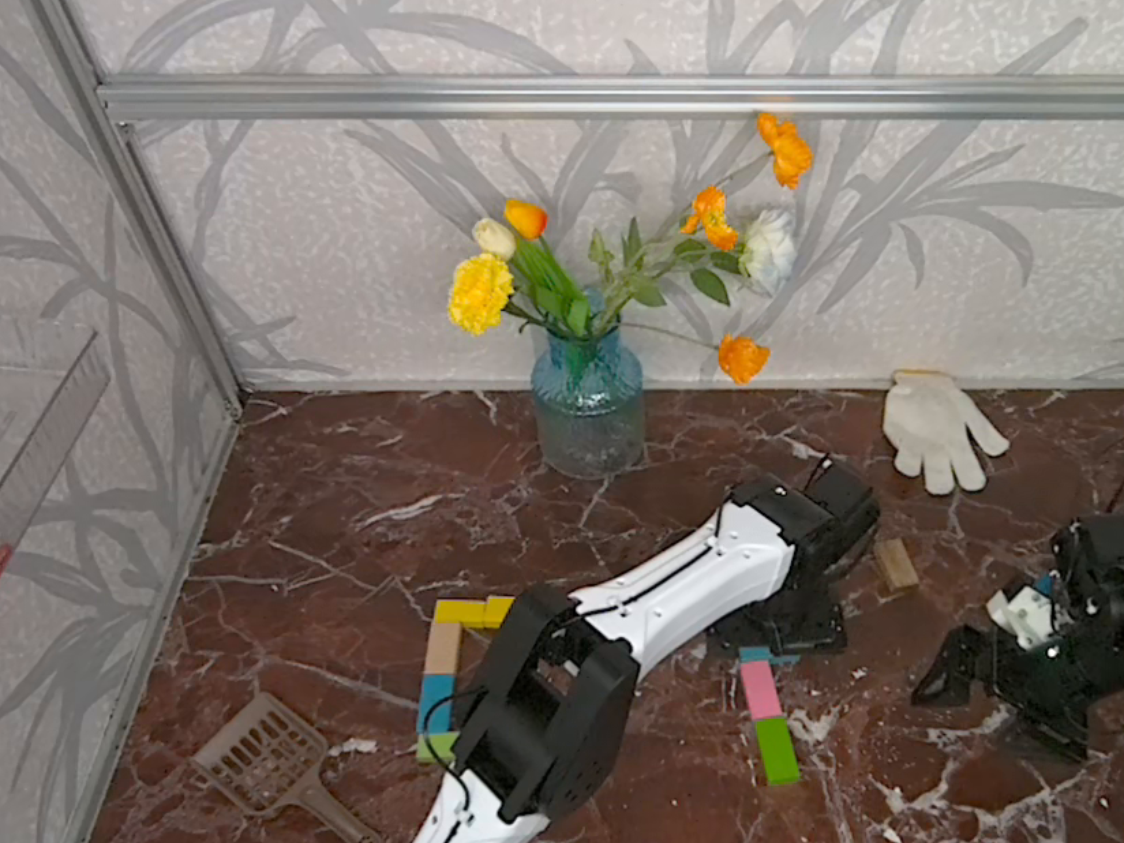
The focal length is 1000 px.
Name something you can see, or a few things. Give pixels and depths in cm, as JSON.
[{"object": "artificial flower bouquet", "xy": [523, 273], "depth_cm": 101.6}, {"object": "blue glass vase", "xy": [592, 379], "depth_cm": 110.8}, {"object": "brown wooden block", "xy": [898, 572], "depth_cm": 105.1}, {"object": "white work glove", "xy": [933, 431], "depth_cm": 118.6}]
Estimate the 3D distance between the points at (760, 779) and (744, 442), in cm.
41.6
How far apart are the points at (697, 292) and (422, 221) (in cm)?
32.6
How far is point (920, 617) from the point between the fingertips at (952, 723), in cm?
16.0
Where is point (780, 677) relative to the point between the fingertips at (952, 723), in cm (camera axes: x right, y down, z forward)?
-14.1, -2.1, 9.9
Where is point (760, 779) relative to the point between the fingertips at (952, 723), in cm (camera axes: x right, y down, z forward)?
-16.8, 5.8, 2.8
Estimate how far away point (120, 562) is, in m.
1.04
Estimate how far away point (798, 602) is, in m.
0.87
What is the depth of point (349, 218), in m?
1.09
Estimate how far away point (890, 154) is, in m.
1.04
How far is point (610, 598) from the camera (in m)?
0.65
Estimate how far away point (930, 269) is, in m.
1.15
